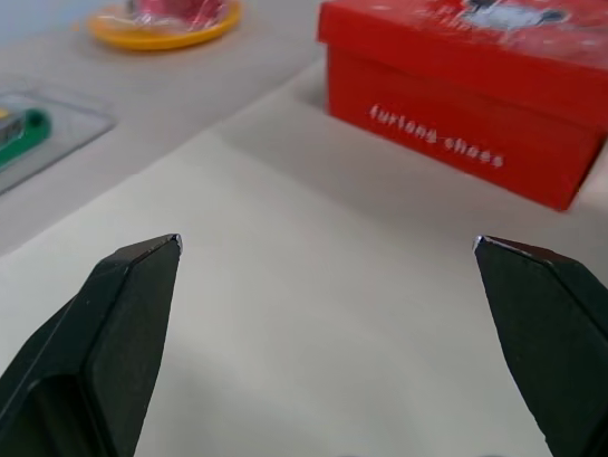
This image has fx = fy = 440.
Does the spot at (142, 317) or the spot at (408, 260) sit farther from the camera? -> The spot at (408, 260).
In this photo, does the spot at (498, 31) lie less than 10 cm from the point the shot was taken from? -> No.
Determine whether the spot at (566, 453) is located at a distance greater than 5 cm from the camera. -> Yes.
